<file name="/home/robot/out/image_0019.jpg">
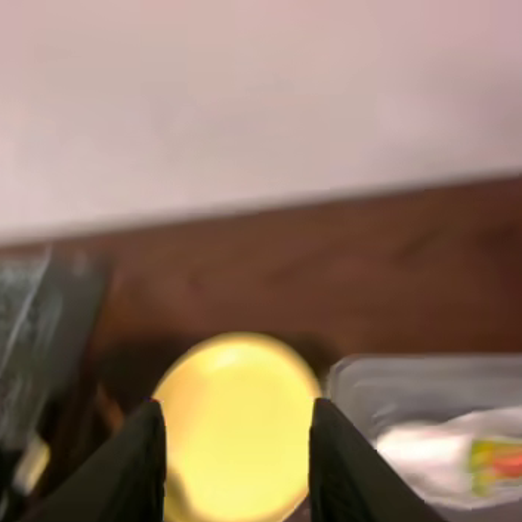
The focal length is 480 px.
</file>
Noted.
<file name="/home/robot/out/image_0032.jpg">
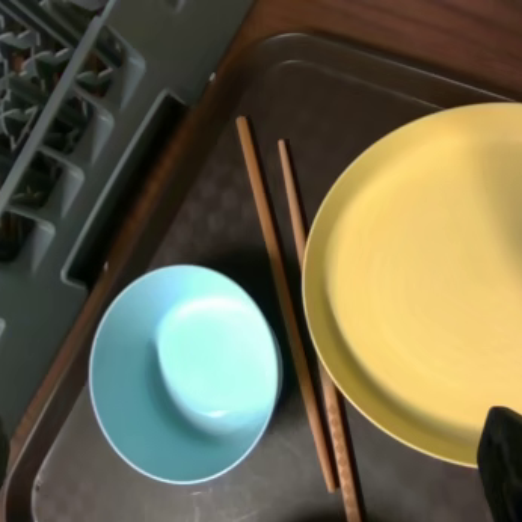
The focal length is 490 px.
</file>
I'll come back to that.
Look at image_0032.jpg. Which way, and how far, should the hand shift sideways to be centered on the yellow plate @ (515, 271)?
My estimate is 14.8 centimetres to the right.
